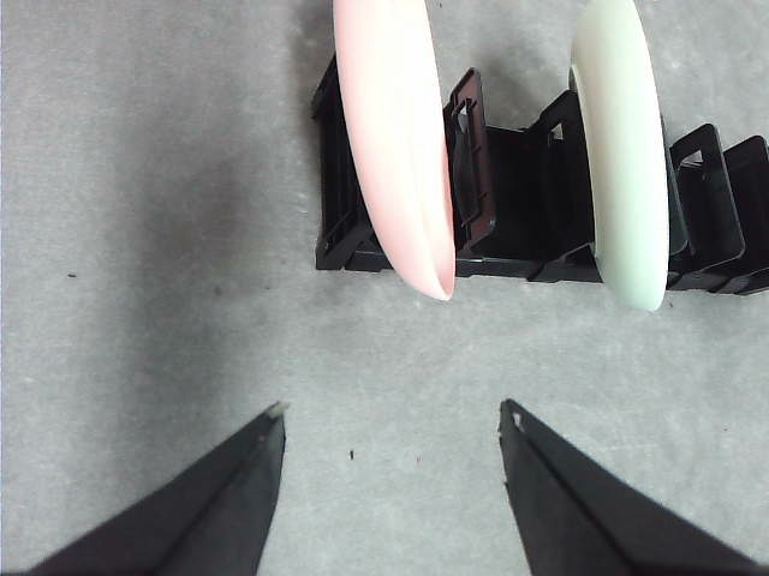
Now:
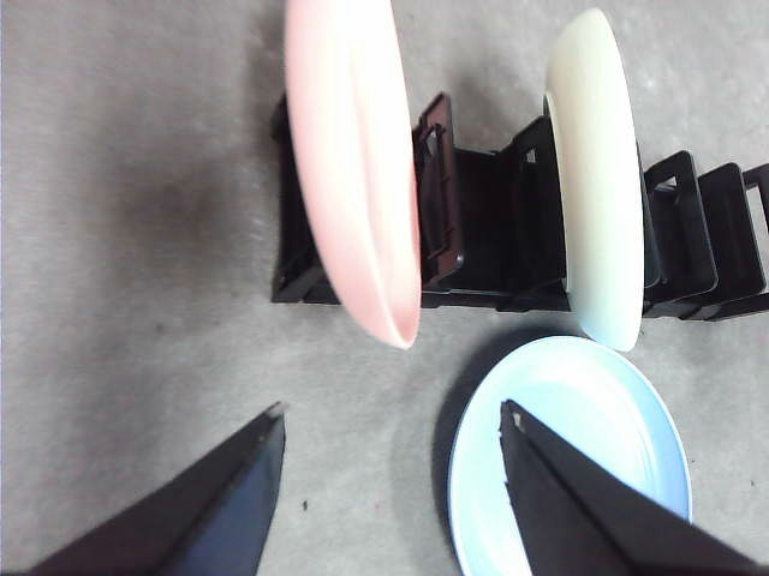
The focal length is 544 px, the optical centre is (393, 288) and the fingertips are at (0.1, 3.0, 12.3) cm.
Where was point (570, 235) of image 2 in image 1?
[597, 198]
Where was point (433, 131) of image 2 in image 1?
[464, 106]
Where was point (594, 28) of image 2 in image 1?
[617, 2]
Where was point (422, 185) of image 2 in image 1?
[453, 159]
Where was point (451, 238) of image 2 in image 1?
[483, 203]
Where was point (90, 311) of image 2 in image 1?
[156, 273]
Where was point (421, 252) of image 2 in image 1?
[454, 222]
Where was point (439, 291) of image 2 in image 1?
[471, 258]
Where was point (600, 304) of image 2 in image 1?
[626, 265]
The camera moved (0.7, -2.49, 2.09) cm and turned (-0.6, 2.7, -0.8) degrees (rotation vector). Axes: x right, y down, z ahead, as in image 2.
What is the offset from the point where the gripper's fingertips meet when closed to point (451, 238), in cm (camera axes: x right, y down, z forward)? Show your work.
Match in image 1: (483, 203)
Lens distortion: small
Corrected for the turn = (483, 203) rotated by (0.6, -2.7, 0.8) degrees = (458, 199)
Shift in y = 199 − 238 = -39 px
Pixels from centre = 199 − 288 = -89 px
Depth = (focal length × move down − pixels from centre × move ahead) ÷ shift = (544 × (-2.49) − (-89) × 2.09) ÷ (-39) = (-1354.56 − (-186.01)) ÷ (-39) = -1168.55 ÷ (-39) = 30.0 cm
Right of the camera = (x − centre x) × depth ÷ focal length = (451 − 393) × 30.0 ÷ 544 = 3.2 cm
Down from the camera = (y − centre y) × depth ÷ focal length = (238 − 288) × 30.0 ÷ 544 = -2.8 cm
From the fingertips = (right, down, depth) − fingertips = (3.2, -2.8, 30.0) − (0.1, 3.0, 12.3) = (3.1, -5.8, 17.7) cm
Is that point where the fingertips would close? no
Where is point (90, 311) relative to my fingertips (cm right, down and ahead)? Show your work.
Match in image 1: (156, 273)
Lens distortion: small
Corrected for the turn = (156, 273) rotated by (0.6, -2.7, 0.8) degrees = (125, 263)
Shift in y = 263 − 311 = -48 px
Pixels from centre = 263 − 288 = -25 px
Depth = (focal length × move down − pixels from centre × move ahead) ÷ shift = (544 × (-2.49) − (-25) × 2.09) ÷ (-48) = (-1354.56 − (-52.25)) ÷ (-48) = -1302.31 ÷ (-48) = 27.1 cm
Right of the camera = (x − centre x) × depth ÷ focal length = (90 − 393) × 27.1 ÷ 544 = -15.1 cm
Down from the camera = (y − centre y) × depth ÷ focal length = (311 − 288) × 27.1 ÷ 544 = 1.1 cm
From the fingertips = (right, down, depth) − fingertips = (-15.1, 1.1, 27.1) − (0.1, 3.0, 12.3) = (-15.2, -1.9, 14.8) cm
Is that point where the fingertips would close? no
